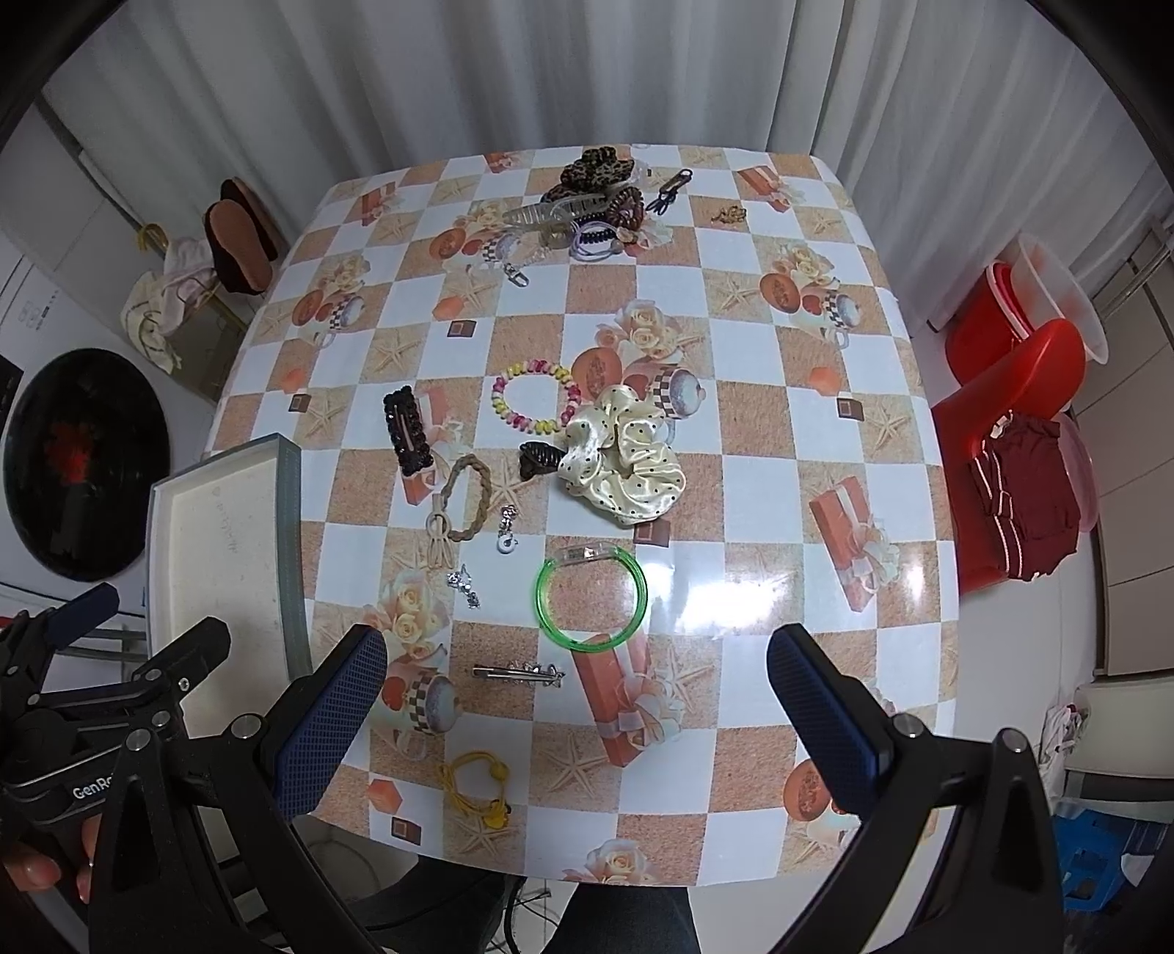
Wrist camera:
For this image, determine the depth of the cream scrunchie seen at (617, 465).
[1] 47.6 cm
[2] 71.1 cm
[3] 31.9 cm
[3] 31.9 cm
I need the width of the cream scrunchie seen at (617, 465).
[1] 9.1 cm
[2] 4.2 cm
[1] 9.1 cm
